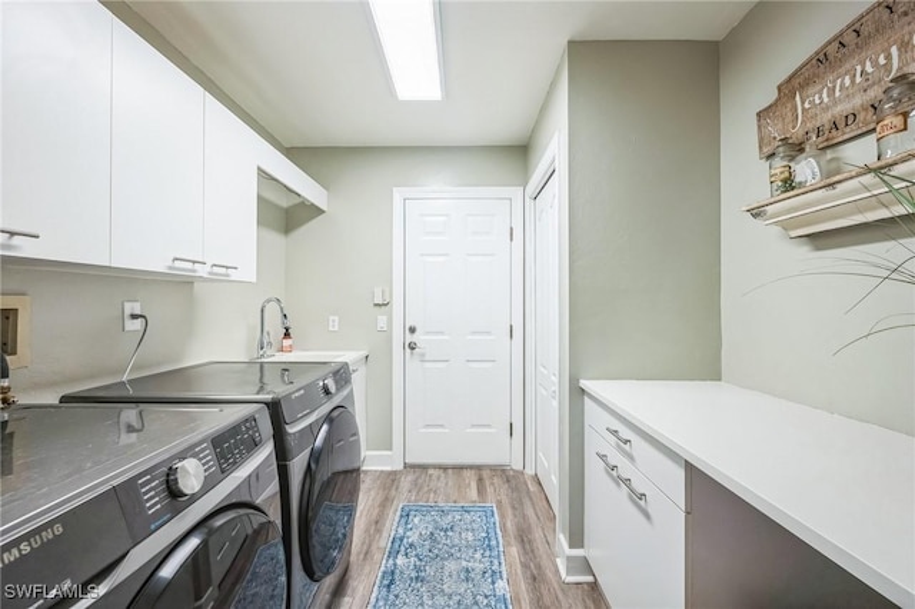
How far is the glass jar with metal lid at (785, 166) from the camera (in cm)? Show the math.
Edge pixels: (788, 137), (773, 196)
Real span ~ 19.8 cm
Apparent span = sqrt((788 - 773)**2 + (196 - 137)**2) = 61 px
Focal length ~ 410 px
Distance from the camera = focal length * real span / apparent span = 410 * 19.8 / 61 = 133.1 cm
